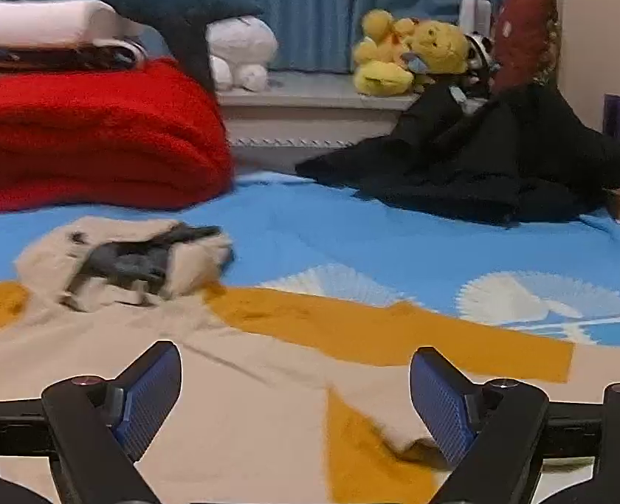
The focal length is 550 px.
Operator: The surface at 590,229 further away than the surface at 370,463? Return a boolean.
Robot: true
Operator: The surface at 466,68 further away than the surface at 437,247? Return a boolean.
Robot: true
Operator: The surface at 512,186 further away than the surface at 235,40? Return a boolean.
Robot: false
Operator: What's the camera's distance to the surface at 335,345 in cm? Just the number.
Robot: 60.3
Operator: Judging from the image, how far is the surface at 370,463 from the surface at 235,40 in cm? Just the number.
Robot: 131.8
Operator: what is distance between the surface at 437,247 and the surface at 466,68
I need it in cm. Just the number.
Robot: 93.4
